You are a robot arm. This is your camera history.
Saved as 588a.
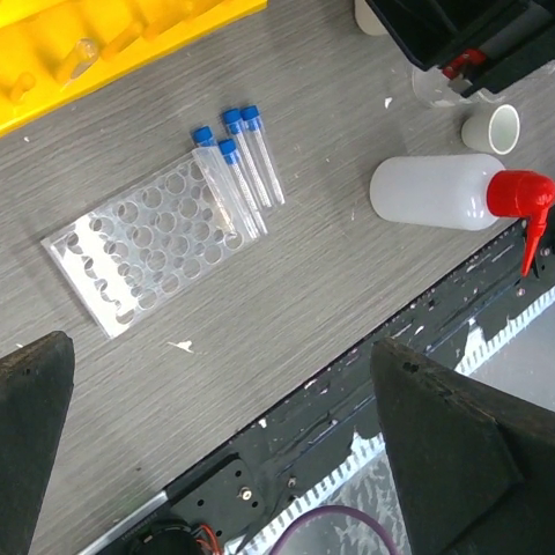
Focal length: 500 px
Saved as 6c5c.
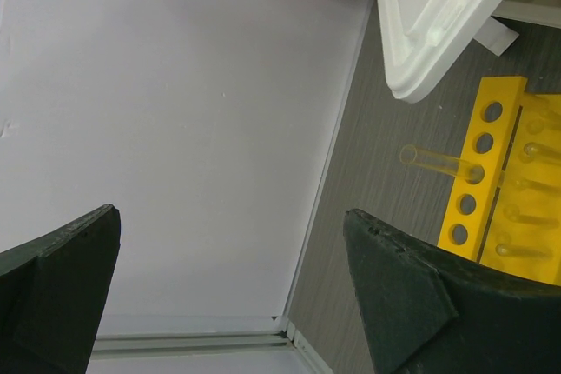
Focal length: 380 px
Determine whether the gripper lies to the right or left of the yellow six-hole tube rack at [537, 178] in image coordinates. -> left
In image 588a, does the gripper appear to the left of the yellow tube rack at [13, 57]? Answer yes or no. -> No.
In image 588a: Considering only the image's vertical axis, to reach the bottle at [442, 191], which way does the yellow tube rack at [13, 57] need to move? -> down
